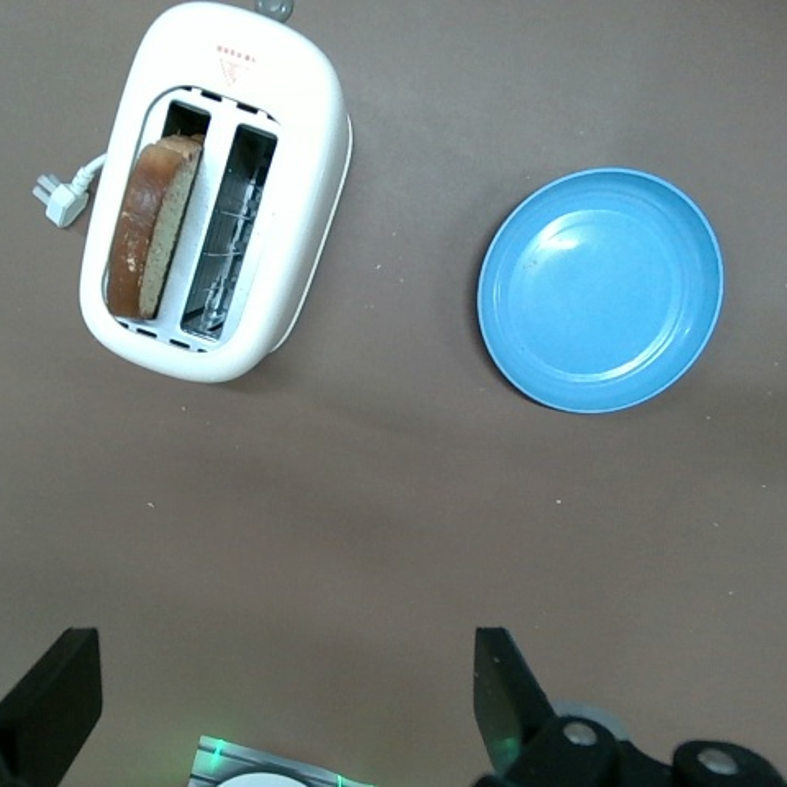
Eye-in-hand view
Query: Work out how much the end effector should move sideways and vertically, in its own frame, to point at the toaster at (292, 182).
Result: left 1.2 cm and up 17.1 cm
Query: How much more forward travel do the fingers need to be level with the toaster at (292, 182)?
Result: 22.6 cm
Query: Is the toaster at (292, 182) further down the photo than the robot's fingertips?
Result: no
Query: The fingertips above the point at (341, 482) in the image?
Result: no
